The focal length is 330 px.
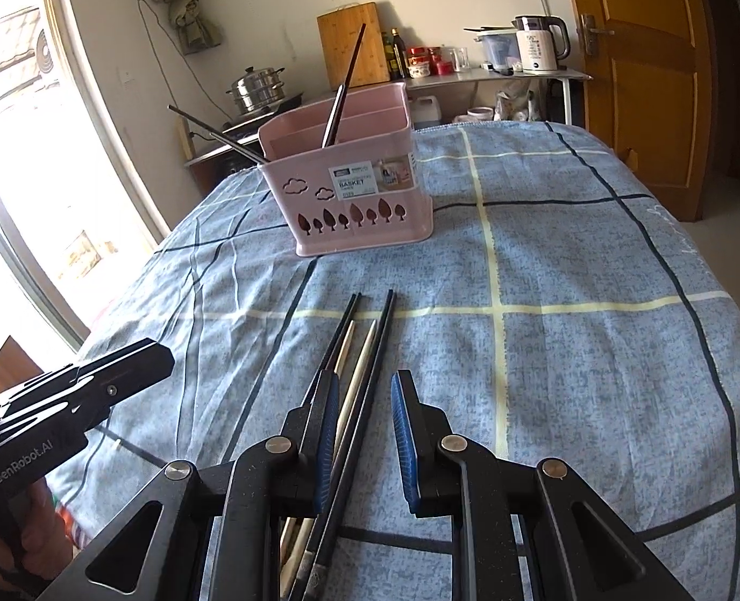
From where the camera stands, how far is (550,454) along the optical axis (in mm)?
143

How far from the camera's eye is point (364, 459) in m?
0.174

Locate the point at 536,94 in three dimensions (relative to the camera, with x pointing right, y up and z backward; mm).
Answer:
(792, 963, -1189)

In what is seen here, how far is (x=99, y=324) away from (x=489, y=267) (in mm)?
528

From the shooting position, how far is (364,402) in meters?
0.200

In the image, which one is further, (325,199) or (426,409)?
(325,199)

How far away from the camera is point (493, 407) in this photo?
0.174 m

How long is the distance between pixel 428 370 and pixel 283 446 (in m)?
0.143

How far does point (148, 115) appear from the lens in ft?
3.656

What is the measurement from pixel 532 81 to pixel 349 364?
1589 mm

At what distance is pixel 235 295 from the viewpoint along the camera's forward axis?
1.066 ft

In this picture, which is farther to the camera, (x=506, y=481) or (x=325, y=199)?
(x=325, y=199)

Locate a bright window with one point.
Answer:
(15, 152)

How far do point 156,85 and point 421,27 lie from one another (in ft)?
4.317

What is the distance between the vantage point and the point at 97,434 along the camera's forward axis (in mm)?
224

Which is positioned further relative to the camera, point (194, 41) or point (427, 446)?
point (194, 41)

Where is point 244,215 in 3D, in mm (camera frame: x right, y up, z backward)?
(-189, 129, -466)

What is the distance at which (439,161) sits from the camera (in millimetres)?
440
